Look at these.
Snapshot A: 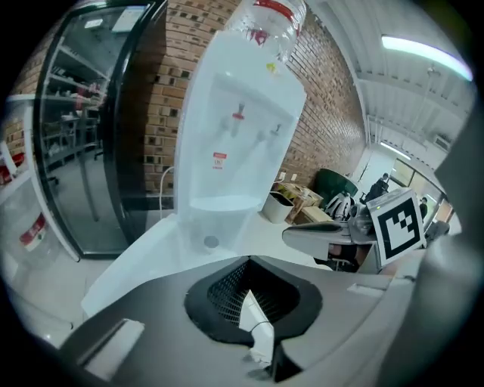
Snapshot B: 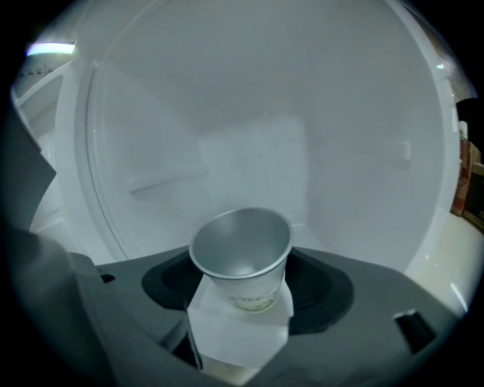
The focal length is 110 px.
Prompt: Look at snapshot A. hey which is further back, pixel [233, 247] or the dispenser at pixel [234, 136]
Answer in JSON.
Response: {"value": "pixel [233, 247]"}

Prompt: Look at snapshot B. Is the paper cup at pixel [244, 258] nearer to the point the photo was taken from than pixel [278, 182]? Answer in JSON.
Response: {"value": true}

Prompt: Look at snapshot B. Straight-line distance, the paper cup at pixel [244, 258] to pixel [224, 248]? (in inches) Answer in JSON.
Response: {"value_in": 0.8}

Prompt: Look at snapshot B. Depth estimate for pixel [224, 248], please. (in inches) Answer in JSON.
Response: {"value_in": 3.8}

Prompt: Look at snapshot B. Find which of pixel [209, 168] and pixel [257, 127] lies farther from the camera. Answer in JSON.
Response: {"value": "pixel [209, 168]"}

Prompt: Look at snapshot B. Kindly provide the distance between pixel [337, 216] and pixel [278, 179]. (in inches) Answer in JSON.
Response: {"value_in": 4.2}

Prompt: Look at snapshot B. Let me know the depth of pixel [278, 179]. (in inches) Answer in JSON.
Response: {"value_in": 6.9}

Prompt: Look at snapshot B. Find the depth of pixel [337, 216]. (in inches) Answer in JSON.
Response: {"value_in": 5.4}

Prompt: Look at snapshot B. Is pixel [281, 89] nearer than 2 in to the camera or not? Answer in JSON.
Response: {"value": false}

